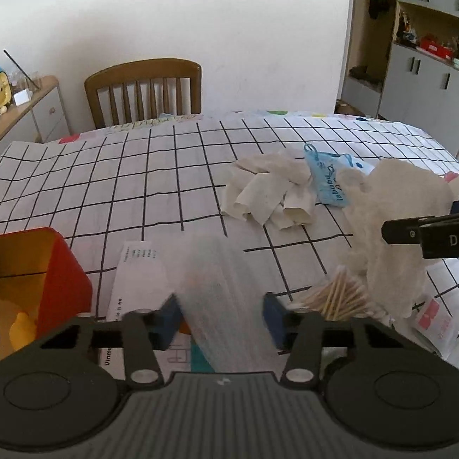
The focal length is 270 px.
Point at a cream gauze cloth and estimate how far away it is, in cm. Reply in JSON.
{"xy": [271, 185], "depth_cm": 26.1}
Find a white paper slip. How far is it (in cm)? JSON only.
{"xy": [141, 286], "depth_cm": 17.6}
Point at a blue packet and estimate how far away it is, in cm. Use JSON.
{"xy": [324, 165], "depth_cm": 29.5}
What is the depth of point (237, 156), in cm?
33.1
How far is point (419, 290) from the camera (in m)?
0.157
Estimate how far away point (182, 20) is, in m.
0.741
